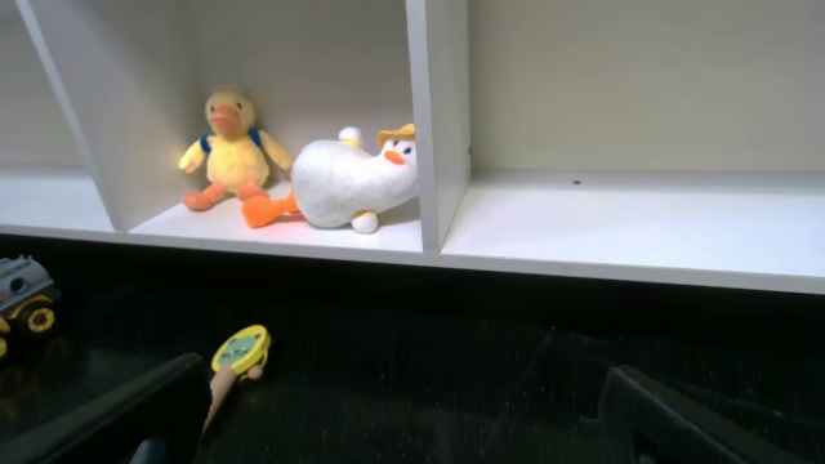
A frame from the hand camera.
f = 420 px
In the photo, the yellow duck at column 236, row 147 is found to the left of the gripper.
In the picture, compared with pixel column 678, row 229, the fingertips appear lower.
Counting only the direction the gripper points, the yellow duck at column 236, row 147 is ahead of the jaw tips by 14.5 inches.
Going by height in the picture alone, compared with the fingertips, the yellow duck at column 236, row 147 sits higher.
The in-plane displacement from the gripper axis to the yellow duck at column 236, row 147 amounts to 7.7 inches left and 2.3 inches down.
